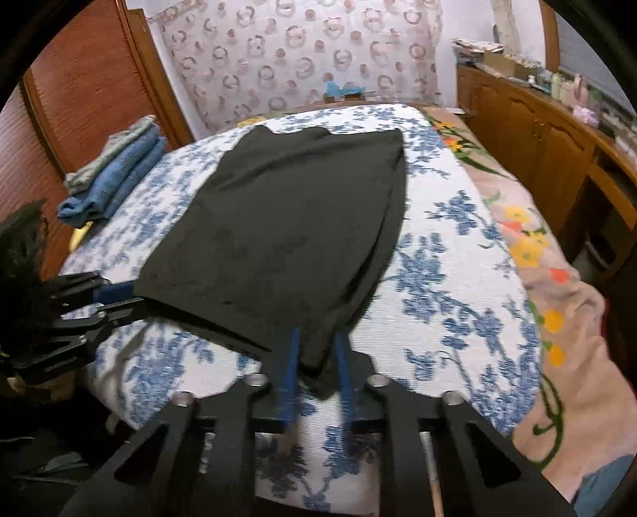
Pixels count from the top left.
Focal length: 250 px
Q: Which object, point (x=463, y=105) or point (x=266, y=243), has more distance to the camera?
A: point (x=463, y=105)
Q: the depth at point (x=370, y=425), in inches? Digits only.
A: 2.5
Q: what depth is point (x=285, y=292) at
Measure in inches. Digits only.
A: 6.0
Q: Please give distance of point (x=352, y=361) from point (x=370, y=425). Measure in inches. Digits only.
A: 1.2
